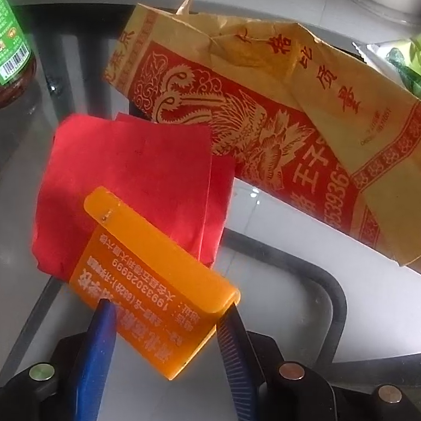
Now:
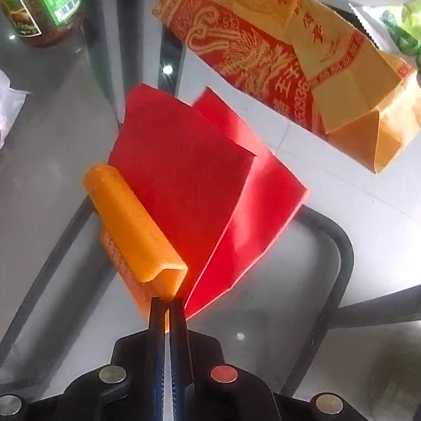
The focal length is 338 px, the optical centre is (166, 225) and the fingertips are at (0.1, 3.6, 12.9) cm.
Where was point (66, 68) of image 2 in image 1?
[20, 132]
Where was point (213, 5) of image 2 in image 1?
[184, 63]
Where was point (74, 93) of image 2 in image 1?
[29, 163]
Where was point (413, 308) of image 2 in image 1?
out of view
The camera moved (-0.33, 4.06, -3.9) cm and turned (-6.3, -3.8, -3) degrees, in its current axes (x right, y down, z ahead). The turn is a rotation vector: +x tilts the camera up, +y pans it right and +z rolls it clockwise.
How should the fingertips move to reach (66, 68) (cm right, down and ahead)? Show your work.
Match in image 1: (20, 132)
Lens distortion: too large to triangulate
Depth: about 28.5 cm
Right of the camera: about -9.5 cm
Down from the camera: about -14.9 cm
Offset = (right, down, depth) - fingertips = (-9.5, -14.9, 28.5) - (0.1, 3.6, 12.9) = (-9.6, -18.5, 15.6) cm
Is that point where the fingertips would close? no
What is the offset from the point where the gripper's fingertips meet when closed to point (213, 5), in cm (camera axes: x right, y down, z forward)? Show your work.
Match in image 1: (184, 63)
Lens distortion: too large to triangulate
Depth: about 18.1 cm
Right of the camera: about 3.0 cm
Down from the camera: about -14.0 cm
Offset = (right, down, depth) - fingertips = (3.0, -14.0, 18.1) - (0.1, 3.6, 12.9) = (2.9, -17.6, 5.2) cm
Is that point where the fingertips would close? no
